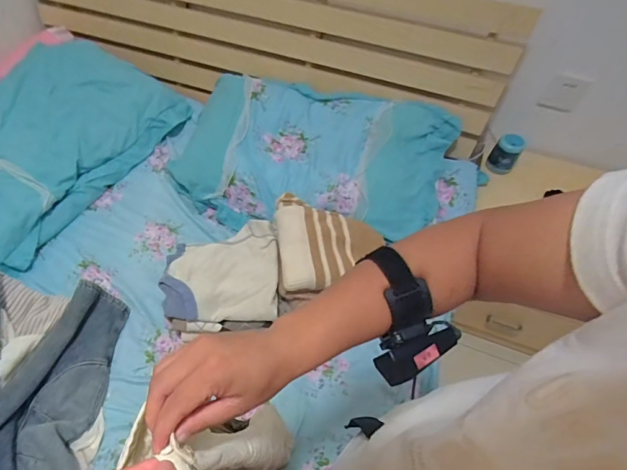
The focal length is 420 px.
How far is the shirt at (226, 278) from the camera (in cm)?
92.0
